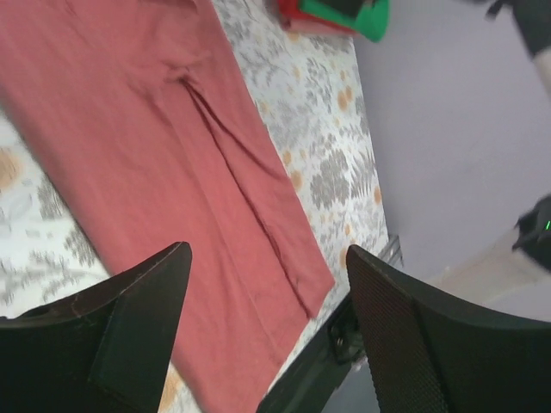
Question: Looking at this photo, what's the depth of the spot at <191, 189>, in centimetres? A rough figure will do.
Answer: around 36 cm

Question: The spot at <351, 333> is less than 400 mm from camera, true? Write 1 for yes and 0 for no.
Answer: 0

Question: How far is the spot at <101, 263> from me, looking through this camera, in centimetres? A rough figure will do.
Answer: around 28 cm

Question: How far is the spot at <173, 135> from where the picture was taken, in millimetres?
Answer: around 336 mm

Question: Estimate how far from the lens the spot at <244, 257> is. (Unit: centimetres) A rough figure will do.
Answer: around 42 cm

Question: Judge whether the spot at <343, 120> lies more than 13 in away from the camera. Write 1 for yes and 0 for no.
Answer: 1

